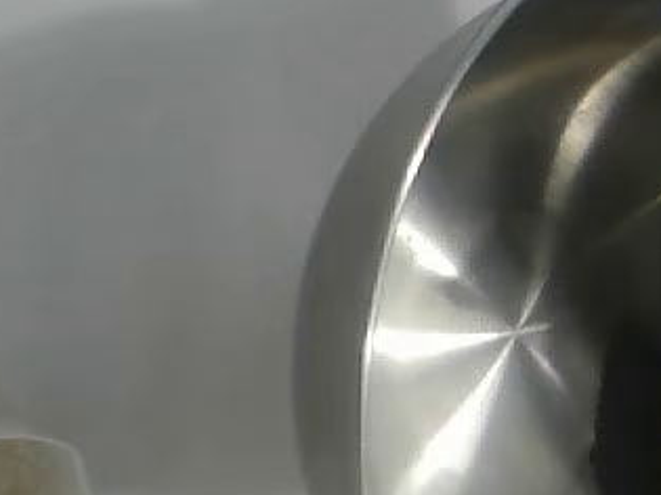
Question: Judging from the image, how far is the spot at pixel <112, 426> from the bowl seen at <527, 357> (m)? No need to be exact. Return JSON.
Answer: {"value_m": 0.13}

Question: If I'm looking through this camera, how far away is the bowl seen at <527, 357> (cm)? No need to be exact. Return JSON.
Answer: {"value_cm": 35}

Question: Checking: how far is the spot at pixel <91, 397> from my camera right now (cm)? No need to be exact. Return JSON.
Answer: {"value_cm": 34}

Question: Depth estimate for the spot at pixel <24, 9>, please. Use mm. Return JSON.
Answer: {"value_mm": 330}

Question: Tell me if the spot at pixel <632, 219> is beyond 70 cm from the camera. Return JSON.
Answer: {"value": false}

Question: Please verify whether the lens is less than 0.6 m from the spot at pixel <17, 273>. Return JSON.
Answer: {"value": true}

